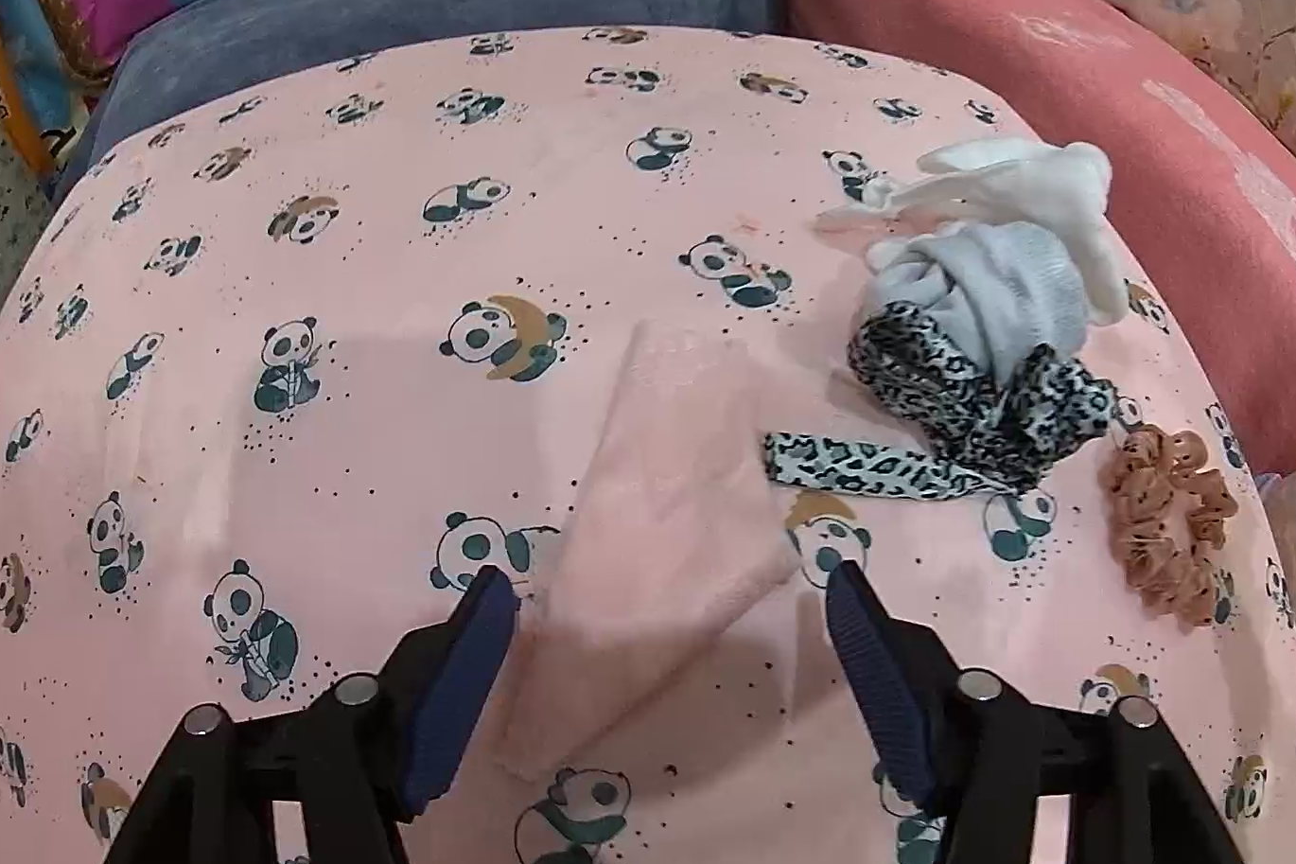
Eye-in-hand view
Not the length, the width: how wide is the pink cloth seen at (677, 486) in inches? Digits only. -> 1.8
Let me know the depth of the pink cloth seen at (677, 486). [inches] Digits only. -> 5.7
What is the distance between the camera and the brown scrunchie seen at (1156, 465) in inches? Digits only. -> 6.0
